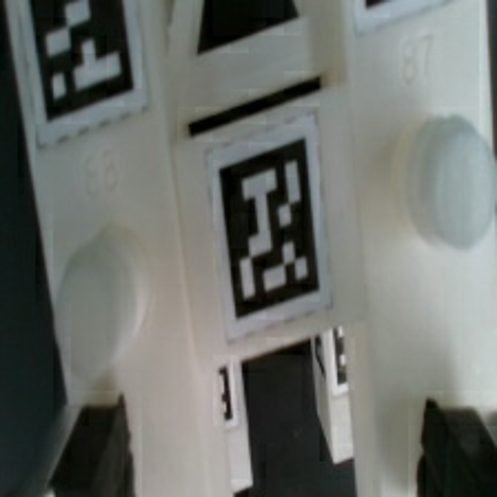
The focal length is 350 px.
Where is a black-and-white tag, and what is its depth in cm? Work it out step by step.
Location: (267, 191)
Edge pixels: (216, 231), (320, 221)
Size in the image = √((320 - 216)² + (231 - 221)²) = 104 px
Actual size ≈ 2.5 cm
Distance = focal length × actual size / size in the image = 350 × 2.5 / 104 = 8.4 cm
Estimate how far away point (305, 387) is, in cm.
20.5
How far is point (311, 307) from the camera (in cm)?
8.6
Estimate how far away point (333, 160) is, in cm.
8.2
